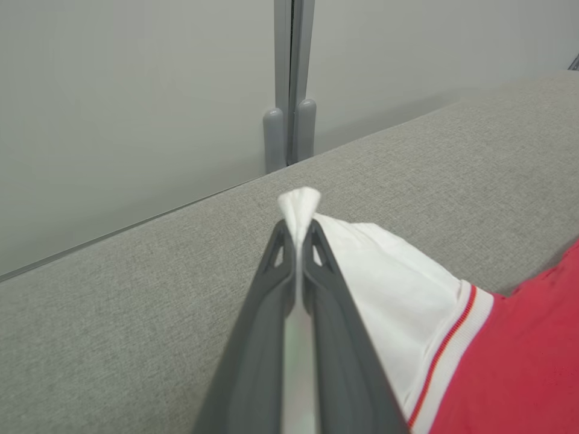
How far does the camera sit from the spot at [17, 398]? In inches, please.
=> Somewhere near 6.5 in.
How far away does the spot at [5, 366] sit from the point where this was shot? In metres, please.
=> Somewhere near 0.177 m.
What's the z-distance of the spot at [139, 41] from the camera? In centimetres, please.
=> Close to 34.6 cm.
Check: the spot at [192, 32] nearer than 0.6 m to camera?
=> yes
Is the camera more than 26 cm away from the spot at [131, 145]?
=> yes
